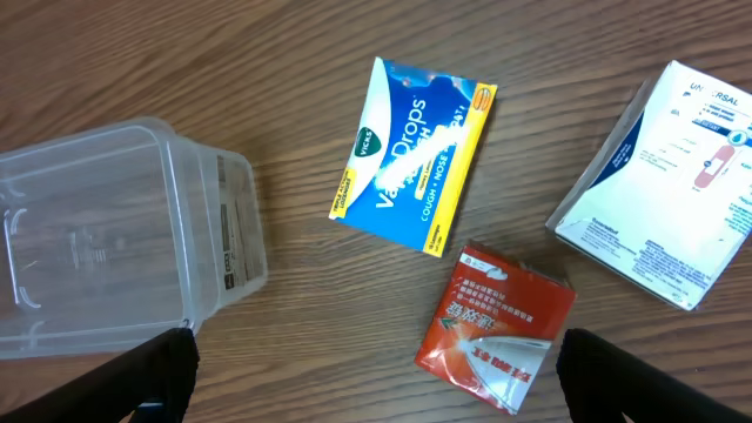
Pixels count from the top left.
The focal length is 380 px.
Direction to move the gripper sideways, away from the white Universal box at [653, 212]: left.
Best lateral move for the gripper to line up with the container at [134, 254]: left.
Decreasing the gripper's distance from the packet at [505, 306] requires a lateral move to the right.
